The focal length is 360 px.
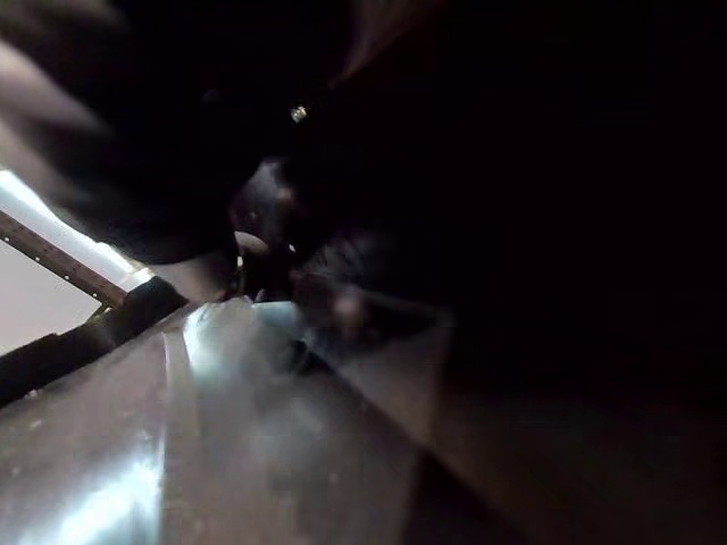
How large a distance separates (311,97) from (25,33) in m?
0.058

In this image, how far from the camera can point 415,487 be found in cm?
7.5

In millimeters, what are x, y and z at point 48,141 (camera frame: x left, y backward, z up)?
(68, -82, 34)

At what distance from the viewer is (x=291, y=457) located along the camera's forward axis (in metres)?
0.108

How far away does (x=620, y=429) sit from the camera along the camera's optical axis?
67 millimetres

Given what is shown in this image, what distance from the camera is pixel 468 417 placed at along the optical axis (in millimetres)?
84

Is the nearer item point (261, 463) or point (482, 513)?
point (482, 513)

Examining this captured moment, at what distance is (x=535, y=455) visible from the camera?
72 millimetres

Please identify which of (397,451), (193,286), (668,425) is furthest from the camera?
(193,286)

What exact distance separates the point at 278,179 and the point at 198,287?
4.4 cm

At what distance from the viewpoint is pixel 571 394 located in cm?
7.6

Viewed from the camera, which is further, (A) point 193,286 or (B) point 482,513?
(A) point 193,286

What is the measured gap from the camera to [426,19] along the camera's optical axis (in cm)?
6.5

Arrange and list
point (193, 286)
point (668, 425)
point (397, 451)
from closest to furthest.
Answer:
1. point (668, 425)
2. point (397, 451)
3. point (193, 286)

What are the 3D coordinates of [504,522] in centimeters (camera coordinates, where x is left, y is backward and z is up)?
(-2.9, -6.6, -4.3)

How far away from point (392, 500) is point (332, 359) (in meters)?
0.051

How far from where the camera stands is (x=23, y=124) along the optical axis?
3.14 inches

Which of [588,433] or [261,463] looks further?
[261,463]

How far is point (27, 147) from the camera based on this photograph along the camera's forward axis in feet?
0.275

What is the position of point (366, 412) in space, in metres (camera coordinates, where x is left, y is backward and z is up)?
(-0.006, -0.097, -0.033)

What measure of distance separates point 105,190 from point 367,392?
7.8 cm

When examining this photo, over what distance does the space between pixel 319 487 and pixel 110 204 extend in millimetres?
81

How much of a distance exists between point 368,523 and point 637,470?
0.050 m
